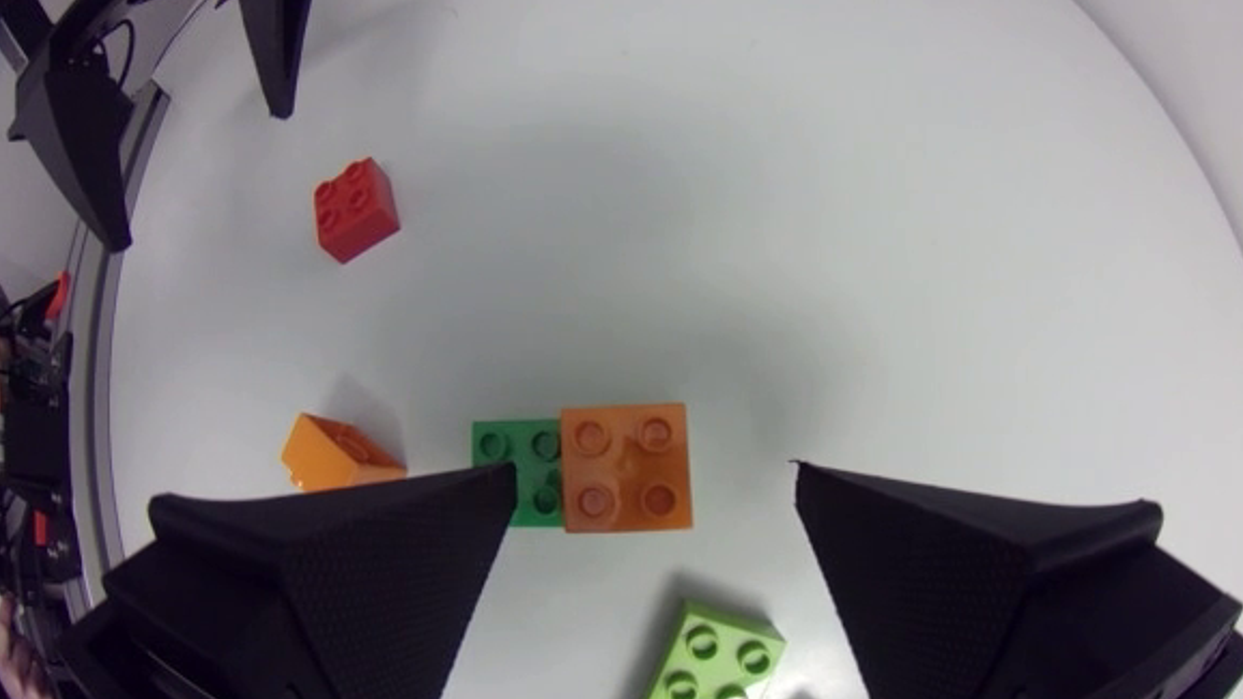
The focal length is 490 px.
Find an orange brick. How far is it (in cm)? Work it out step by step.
Position in the image: (626, 474)
Endpoints: (623, 406), (628, 531)
Span in the image = √((628 − 623)² + (531 − 406)²) = 125 px
Real span ≈ 3.1 cm
Distance from the camera = focal length × real span / span in the image = 490 × 3.1 / 125 = 12.2 cm
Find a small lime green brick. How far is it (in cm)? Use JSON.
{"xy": [704, 697], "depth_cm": 11.5}
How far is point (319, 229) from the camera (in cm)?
15.8
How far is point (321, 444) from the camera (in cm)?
12.3
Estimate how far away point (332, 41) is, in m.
0.222
